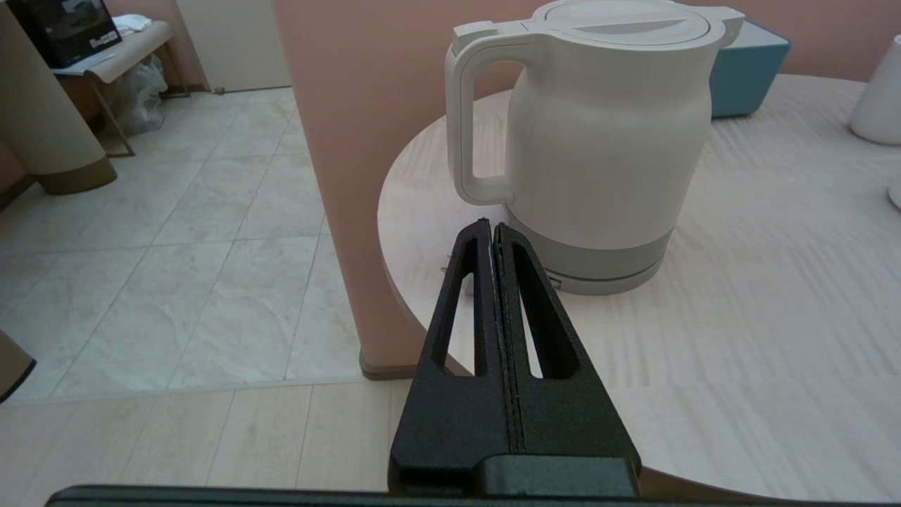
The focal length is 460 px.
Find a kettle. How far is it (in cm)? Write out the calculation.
Location: (598, 134)
Opposite edges: (445, 85), (696, 166)
Size in pixels = √((696 - 445)² + (166 - 85)²) = 264 px
True size ≈ 17.4 cm
Depth = focal length · true size / size in pixels = 460 · 17.4 / 264 = 30.3 cm
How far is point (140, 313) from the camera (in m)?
1.44
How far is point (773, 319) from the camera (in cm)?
34.6
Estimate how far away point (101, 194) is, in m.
1.93
